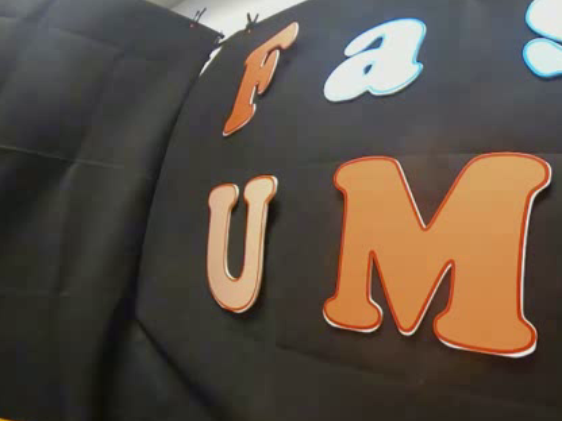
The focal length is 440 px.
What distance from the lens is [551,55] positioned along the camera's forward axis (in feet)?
1.660

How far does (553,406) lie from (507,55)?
582 mm

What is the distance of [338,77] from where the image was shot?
0.844 meters

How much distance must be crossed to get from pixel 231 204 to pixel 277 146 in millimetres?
175

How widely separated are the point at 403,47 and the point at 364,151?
245mm

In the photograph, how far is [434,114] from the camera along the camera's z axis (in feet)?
2.063

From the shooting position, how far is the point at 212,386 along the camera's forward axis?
3.055 feet

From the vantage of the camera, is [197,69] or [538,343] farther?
[197,69]

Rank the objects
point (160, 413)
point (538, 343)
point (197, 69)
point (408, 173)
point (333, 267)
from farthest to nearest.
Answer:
point (197, 69)
point (160, 413)
point (333, 267)
point (408, 173)
point (538, 343)

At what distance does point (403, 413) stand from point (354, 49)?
0.775 metres

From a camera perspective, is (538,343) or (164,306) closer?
(538,343)

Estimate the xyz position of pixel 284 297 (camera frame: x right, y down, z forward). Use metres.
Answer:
(0.003, 0.173, 0.775)

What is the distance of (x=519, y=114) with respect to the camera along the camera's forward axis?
1.704ft

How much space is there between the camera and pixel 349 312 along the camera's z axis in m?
0.655

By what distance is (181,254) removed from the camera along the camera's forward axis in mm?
1100

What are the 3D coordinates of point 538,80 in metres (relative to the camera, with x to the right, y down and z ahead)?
(0.329, -0.227, 0.512)

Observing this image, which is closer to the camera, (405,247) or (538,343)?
(538,343)

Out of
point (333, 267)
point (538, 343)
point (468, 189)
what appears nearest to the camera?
point (538, 343)

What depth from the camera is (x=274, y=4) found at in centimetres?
129.1

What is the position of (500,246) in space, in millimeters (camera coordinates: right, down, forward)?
(272, 47, 488)

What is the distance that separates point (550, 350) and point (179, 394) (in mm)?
924

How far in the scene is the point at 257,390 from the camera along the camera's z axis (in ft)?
2.672

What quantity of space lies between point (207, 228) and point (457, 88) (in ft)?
2.148
